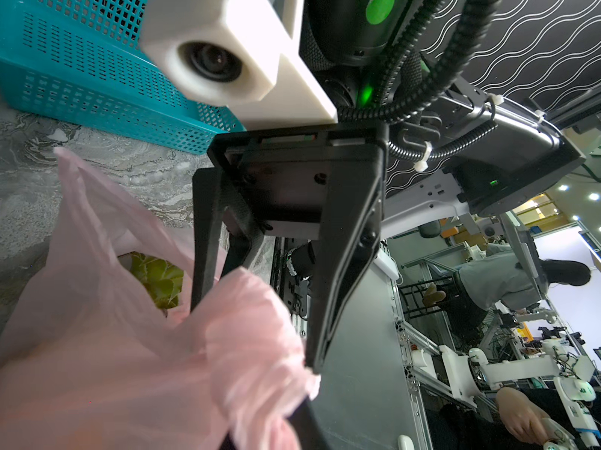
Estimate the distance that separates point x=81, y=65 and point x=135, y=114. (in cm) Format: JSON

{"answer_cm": 16}

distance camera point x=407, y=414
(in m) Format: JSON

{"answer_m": 0.69}

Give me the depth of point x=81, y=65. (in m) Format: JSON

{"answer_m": 0.36}

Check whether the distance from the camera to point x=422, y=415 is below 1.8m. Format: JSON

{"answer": true}

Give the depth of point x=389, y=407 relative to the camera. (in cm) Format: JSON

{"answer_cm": 65}

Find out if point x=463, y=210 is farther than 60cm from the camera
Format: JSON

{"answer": false}

